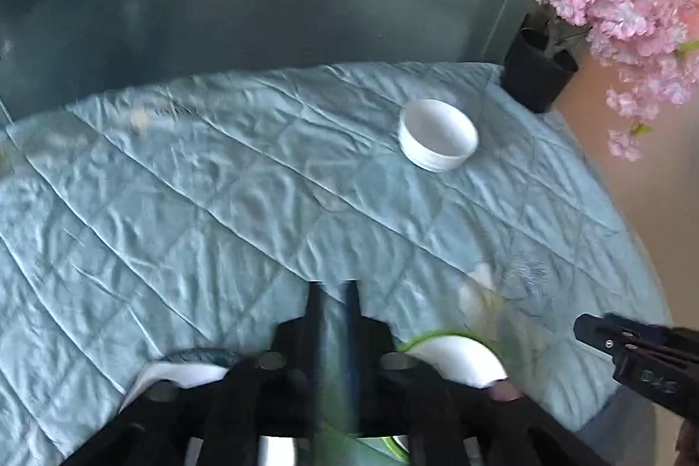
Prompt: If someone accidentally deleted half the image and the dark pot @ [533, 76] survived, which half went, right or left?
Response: left

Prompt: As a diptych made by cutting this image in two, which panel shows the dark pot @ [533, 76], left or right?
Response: right

